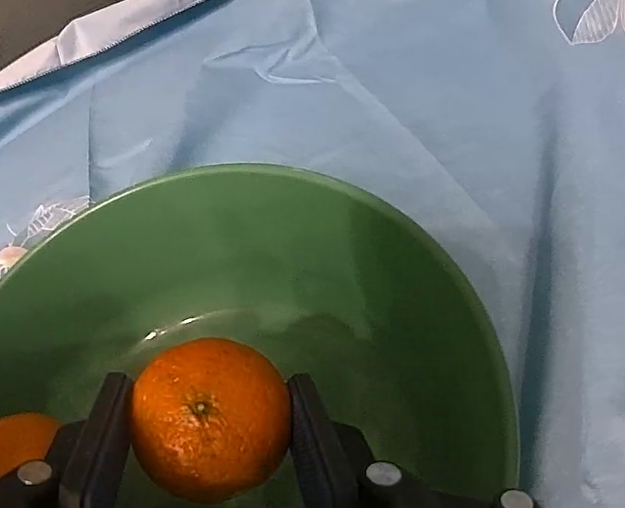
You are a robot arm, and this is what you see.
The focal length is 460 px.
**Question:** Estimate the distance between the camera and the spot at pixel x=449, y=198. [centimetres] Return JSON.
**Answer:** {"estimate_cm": 24.3}

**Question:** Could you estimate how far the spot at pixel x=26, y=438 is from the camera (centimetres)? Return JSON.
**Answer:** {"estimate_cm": 10.9}

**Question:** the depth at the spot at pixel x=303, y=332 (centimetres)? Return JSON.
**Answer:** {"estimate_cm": 20.2}

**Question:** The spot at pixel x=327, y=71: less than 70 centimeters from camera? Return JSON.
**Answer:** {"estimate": true}

